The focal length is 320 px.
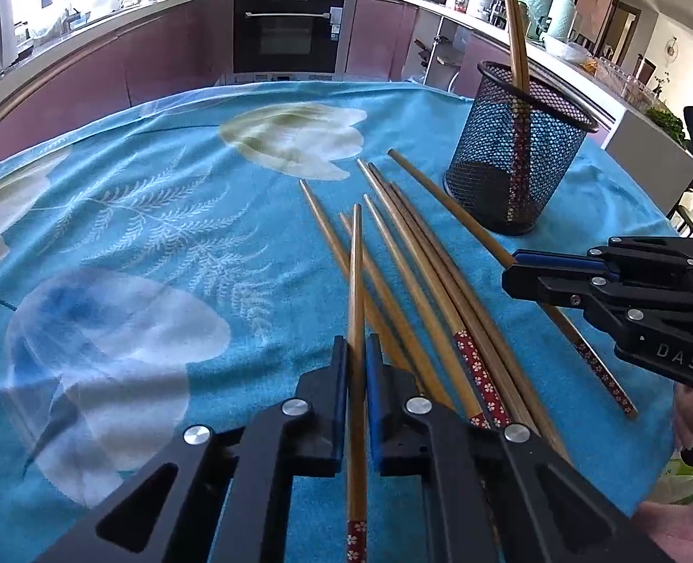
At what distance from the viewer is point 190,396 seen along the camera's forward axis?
117mm

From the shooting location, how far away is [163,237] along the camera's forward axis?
0.530 ft

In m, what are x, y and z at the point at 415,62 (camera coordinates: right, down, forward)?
(0.424, -1.346, 1.594)

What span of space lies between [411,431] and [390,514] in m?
0.058

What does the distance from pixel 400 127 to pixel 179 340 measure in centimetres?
25.7

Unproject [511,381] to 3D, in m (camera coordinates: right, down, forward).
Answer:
(0.079, 0.049, 0.135)

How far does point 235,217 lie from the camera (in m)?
0.179

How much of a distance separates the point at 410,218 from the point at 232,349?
5.12 inches

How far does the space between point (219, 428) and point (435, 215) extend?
0.178 m

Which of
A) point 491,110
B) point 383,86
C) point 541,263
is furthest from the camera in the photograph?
point 383,86

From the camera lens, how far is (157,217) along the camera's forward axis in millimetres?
172

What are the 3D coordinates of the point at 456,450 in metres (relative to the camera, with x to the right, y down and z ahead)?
(0.025, 0.040, 0.063)

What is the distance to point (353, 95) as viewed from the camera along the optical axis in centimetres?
29.7

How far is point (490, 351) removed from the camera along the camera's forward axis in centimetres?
14.4

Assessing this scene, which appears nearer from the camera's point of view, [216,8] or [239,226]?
[239,226]

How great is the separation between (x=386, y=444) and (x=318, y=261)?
0.369 feet

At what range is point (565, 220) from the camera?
0.746 ft

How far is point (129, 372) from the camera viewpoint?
11.6cm

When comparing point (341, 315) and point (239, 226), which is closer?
point (341, 315)

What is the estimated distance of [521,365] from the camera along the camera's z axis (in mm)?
145

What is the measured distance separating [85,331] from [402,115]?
31.6 centimetres

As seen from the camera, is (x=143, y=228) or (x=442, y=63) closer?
(x=143, y=228)

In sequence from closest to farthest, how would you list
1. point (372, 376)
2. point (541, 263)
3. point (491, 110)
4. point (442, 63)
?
point (372, 376) → point (541, 263) → point (491, 110) → point (442, 63)
